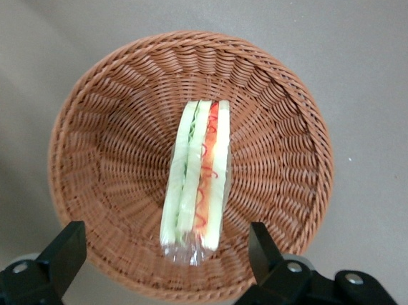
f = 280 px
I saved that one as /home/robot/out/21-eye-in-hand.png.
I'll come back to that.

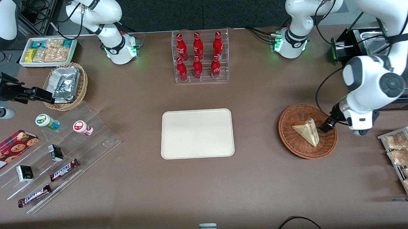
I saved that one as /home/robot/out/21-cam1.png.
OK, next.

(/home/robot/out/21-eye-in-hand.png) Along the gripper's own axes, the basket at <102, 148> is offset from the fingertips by 91 mm left, 12 mm up and 169 mm forward.
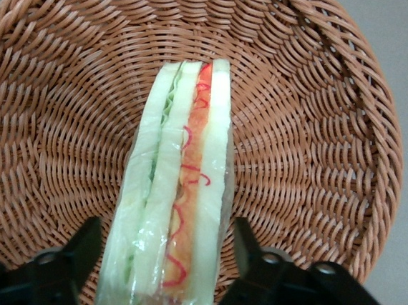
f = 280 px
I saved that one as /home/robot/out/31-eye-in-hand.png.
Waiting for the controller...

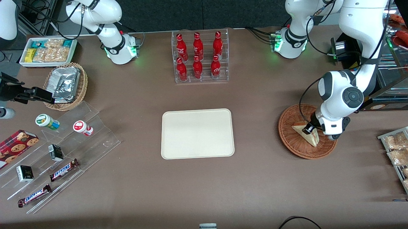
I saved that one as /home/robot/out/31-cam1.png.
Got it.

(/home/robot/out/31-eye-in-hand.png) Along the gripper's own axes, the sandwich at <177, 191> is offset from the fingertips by 6 mm right, 32 mm up and 29 mm back.
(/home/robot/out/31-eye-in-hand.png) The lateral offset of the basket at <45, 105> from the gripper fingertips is 100 mm left.
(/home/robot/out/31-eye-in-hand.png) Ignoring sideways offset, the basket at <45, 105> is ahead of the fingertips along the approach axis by 63 mm.
